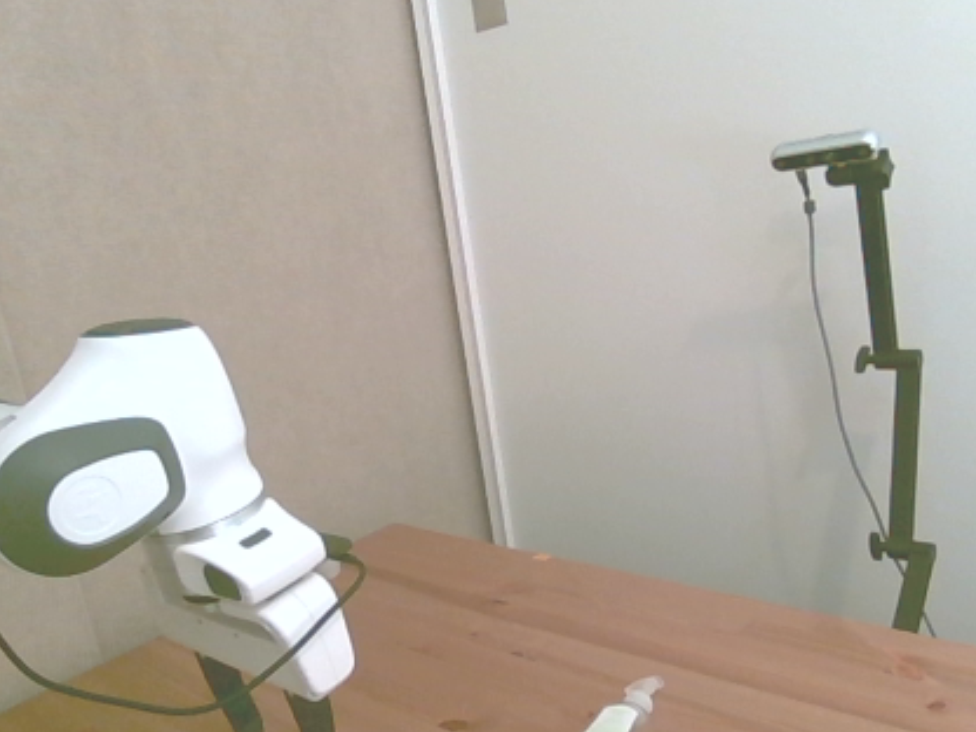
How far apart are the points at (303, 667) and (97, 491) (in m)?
0.170
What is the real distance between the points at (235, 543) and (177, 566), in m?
0.042
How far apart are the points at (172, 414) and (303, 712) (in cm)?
22.7
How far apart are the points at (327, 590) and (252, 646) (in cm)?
7.4
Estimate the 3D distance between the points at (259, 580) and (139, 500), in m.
0.087
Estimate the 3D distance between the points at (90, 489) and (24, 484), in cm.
3.3
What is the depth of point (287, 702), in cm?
64.8
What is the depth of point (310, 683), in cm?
59.9
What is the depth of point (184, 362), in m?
0.577
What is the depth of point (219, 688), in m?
0.713
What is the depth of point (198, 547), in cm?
59.7
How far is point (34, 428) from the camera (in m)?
0.520
